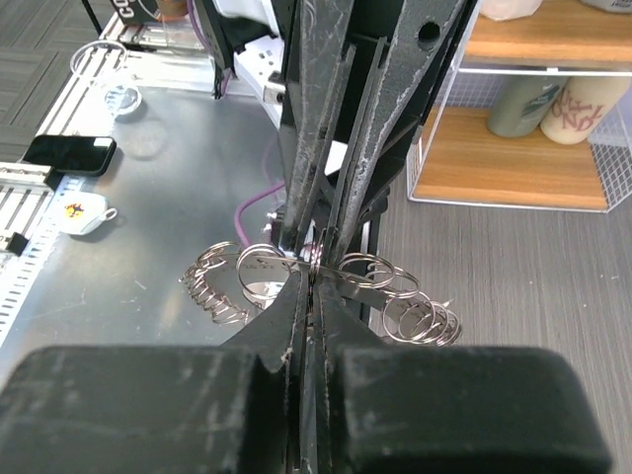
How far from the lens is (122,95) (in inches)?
26.63

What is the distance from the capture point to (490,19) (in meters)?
0.404

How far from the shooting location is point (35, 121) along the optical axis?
1.676 meters

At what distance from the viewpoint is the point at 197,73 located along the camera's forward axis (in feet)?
2.364

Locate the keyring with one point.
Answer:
(420, 314)

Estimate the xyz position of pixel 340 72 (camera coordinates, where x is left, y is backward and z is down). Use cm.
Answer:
(-0.8, -13.7, -5.8)

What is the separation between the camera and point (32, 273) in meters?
0.545

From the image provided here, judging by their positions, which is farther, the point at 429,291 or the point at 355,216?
the point at 429,291

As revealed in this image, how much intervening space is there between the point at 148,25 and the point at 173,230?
0.491m

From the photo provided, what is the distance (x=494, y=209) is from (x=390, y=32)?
50.1 centimetres

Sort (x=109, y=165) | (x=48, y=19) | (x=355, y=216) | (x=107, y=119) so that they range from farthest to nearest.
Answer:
(x=48, y=19) > (x=107, y=119) > (x=109, y=165) > (x=355, y=216)

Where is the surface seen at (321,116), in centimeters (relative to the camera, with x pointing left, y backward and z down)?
(-0.1, -13.5, -4.2)

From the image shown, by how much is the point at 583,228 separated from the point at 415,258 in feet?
0.851

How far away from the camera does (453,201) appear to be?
1.932 feet

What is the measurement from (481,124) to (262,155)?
14.50 inches

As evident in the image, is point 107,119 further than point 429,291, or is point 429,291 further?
point 107,119

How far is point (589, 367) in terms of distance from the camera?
0.481 m

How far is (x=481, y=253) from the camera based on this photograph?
552 millimetres
